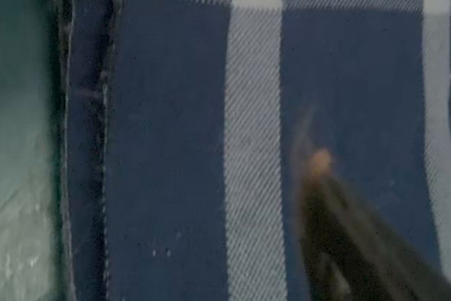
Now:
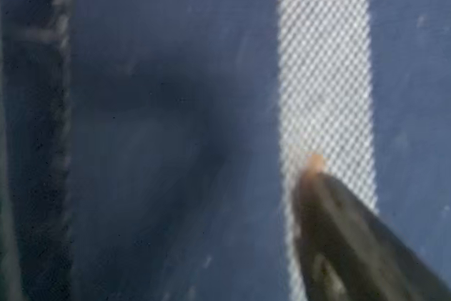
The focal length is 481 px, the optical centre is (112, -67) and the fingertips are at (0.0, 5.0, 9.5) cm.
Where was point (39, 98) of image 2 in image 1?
[90, 131]
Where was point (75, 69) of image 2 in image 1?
[110, 115]
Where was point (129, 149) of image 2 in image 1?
[139, 165]
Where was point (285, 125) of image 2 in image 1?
[226, 156]
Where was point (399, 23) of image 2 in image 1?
[299, 95]
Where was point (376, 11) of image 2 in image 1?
[284, 87]
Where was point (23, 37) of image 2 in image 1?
[82, 94]
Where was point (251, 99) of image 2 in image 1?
[207, 138]
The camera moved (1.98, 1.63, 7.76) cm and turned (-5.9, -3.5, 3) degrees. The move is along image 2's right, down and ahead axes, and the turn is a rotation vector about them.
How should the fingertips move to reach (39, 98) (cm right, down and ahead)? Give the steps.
Same point in image 1: (90, 131)
Lens distortion: small
With the camera's turn undone = (90, 131) rotated by (5.9, 3.5, -3) degrees = (128, 75)
Parallax in x = 128 - 39 = 89 px
Pixels from centre = 128 - 112 = 16 px
Depth = (focal length · move right - pixels from centre · move ahead) / parallax = (481 · 1.98 - 16 · 7.76) / 89 = (952.38 - 124.16) / 89 = 828.22 / 89 = 9.3 cm
Right of the camera ≈ -1.4 cm
Down from the camera ≈ 3.0 cm
Offset = (right, down, depth) - fingertips = (-1.4, 3.0, 9.3) - (0.0, 5.0, 9.5) = (-1.4, -2.0, -0.2) cm
If I closed now, would that point be between the fingertips? no
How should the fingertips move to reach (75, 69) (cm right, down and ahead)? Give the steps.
Same point in image 1: (110, 115)
Lens distortion: small
With the camera's turn undone = (110, 115) rotated by (5.9, 3.5, -3) degrees = (147, 60)
Parallax in x = 147 - 75 = 72 px
Pixels from centre = 147 - 112 = 35 px
Depth = (focal length · move right - pixels from centre · move ahead) / parallax = (481 · 1.98 - 35 · 7.76) / 72 = (952.38 - 271.6) / 72 = 680.78 / 72 = 9.5 cm
Right of the camera ≈ -0.7 cm
Down from the camera ≈ 2.5 cm
Offset = (right, down, depth) - fingertips = (-0.7, 2.5, 9.5) - (0.0, 5.0, 9.5) = (-0.7, -2.5, 0.0) cm
If I closed now, would that point be between the fingertips? no
